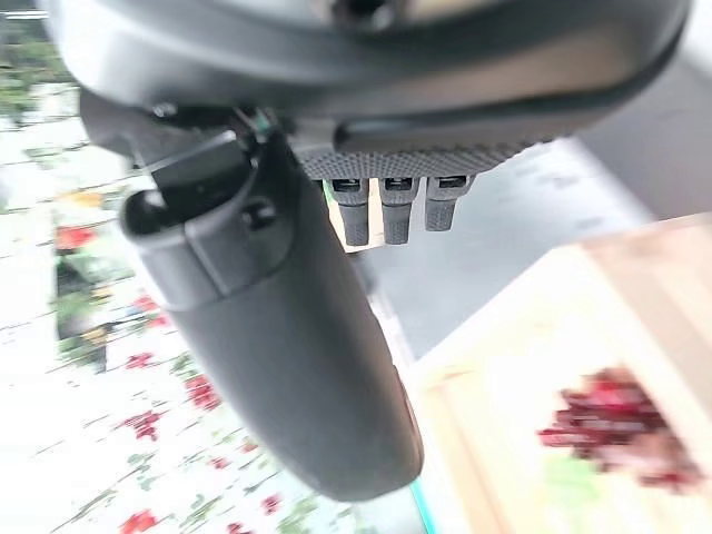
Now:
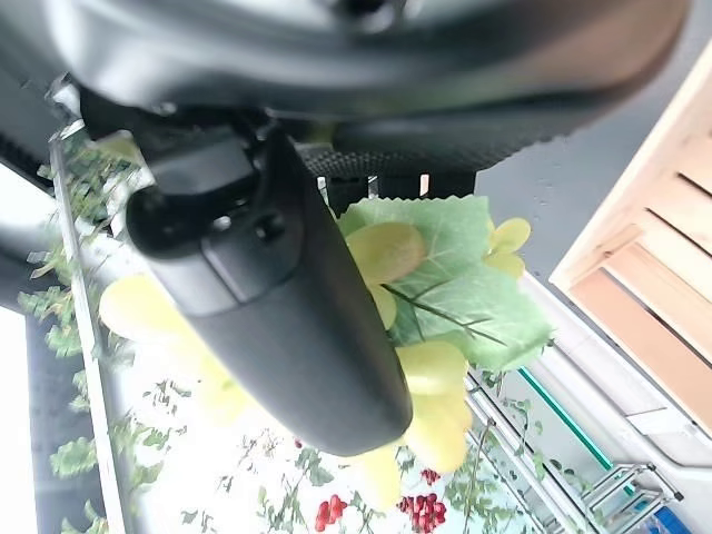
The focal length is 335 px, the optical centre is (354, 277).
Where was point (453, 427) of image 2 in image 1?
out of view
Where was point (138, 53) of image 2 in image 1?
on the gripper
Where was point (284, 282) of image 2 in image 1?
on the gripper
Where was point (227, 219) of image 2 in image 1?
moved
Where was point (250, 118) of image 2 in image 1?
on the gripper
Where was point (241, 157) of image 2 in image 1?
on the gripper
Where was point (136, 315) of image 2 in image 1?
out of view
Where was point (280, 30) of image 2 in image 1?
on the gripper
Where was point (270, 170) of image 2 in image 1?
on the gripper
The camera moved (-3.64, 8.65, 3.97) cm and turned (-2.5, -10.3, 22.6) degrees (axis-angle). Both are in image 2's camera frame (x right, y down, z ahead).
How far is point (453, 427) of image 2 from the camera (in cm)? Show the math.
Same point in image 1: out of view, so can't triangulate
Estimated depth: about 11.0 cm
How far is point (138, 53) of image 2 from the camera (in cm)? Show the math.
Same point in image 1: it moves with the camera, so can't triangulate
Estimated depth: about 4.2 cm
